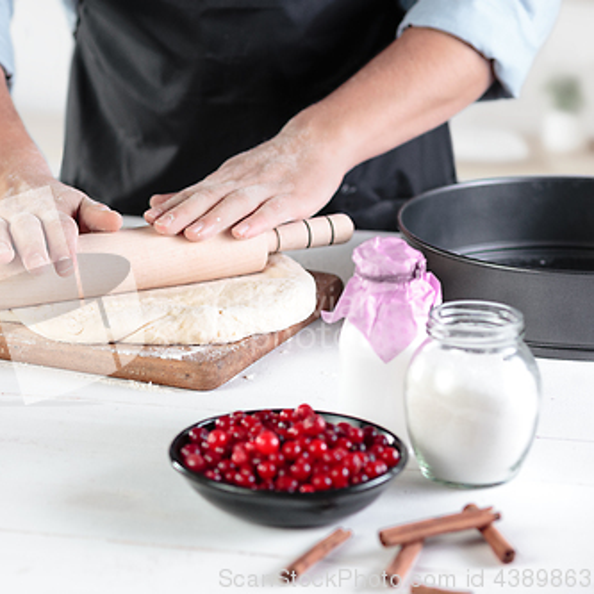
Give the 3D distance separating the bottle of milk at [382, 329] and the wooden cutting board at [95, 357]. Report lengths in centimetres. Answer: The distance is about 26 centimetres.
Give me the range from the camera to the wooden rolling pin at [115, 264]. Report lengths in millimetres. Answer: 1160 millimetres from the camera.
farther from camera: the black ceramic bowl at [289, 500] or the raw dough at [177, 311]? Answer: The more distant is the raw dough.
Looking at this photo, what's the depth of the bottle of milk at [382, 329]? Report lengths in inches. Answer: The camera is 38 inches from the bottle of milk at [382, 329].
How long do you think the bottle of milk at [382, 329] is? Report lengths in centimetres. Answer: Approximately 13 centimetres.
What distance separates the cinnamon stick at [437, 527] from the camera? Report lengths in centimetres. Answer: Estimated at 84 centimetres.
